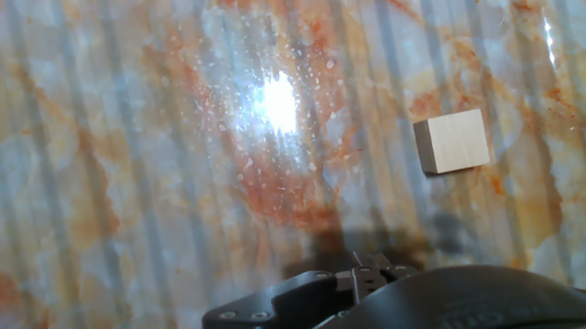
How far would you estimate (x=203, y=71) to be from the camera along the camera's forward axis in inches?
16.47

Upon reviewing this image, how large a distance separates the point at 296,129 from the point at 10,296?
333mm

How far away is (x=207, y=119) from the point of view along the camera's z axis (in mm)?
419

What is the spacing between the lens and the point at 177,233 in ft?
1.376

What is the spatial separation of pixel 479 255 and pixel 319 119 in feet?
0.708

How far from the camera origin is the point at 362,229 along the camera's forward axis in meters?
0.423

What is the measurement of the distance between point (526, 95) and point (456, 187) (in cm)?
11.9

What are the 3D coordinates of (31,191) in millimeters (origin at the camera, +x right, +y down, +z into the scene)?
(-267, 25, 415)

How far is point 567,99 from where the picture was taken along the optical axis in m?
0.426

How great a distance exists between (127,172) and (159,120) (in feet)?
0.202

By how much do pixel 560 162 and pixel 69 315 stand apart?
523 mm

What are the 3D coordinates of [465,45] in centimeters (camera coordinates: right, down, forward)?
(16.9, -12.3, 42.2)

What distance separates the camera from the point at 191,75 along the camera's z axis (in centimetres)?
41.8

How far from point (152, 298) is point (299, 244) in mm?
158

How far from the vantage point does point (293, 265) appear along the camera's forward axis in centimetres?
42.2

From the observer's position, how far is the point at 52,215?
41.6 cm

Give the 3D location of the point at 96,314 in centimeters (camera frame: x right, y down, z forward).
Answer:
(-20.3, 15.0, 41.8)

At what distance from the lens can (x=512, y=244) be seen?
427 millimetres
